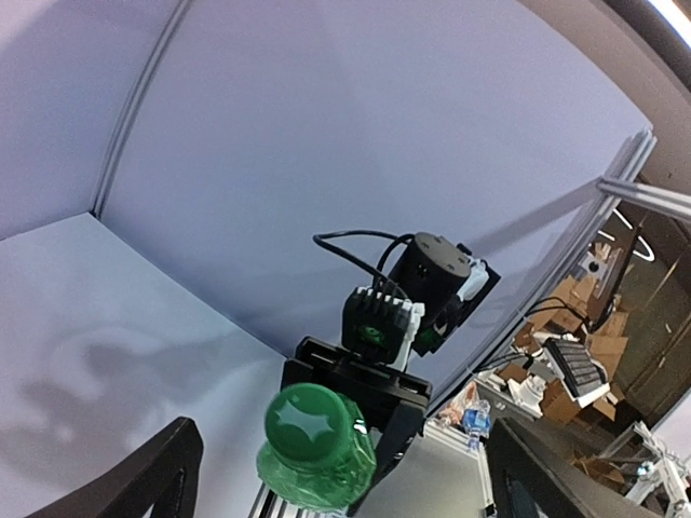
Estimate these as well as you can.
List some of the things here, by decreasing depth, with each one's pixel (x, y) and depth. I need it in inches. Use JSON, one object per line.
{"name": "cardboard box", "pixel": [617, 392], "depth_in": 138.4}
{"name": "cardboard box", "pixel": [603, 406], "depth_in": 134.6}
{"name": "cardboard box", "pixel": [614, 326], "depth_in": 131.2}
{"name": "cardboard box", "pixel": [608, 351], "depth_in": 130.1}
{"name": "cardboard box", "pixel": [556, 405], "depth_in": 124.8}
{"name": "cardboard box", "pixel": [513, 371], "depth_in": 53.2}
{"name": "clear water bottle", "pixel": [476, 423], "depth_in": 37.6}
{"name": "cardboard box", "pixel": [524, 339], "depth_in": 30.9}

